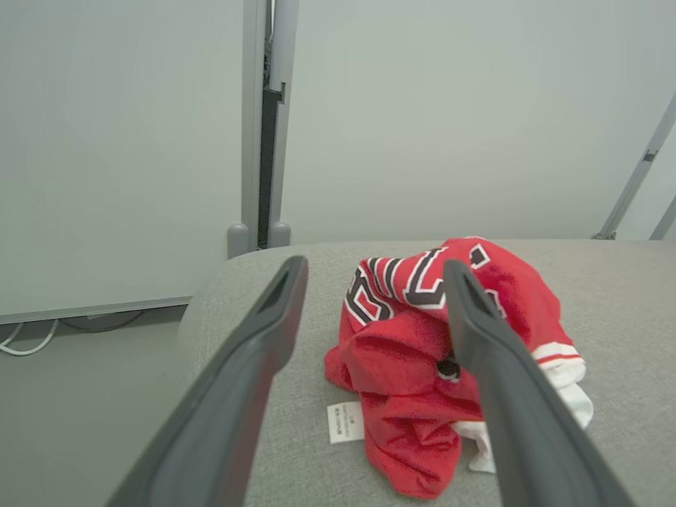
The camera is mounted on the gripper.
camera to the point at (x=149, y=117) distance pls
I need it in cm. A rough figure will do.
54 cm
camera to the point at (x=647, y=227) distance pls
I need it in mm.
944 mm
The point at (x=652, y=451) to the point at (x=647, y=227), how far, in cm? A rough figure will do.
107 cm
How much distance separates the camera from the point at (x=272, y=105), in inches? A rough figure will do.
23 in
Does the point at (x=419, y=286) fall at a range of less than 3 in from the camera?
no
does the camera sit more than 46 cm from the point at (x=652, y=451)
no
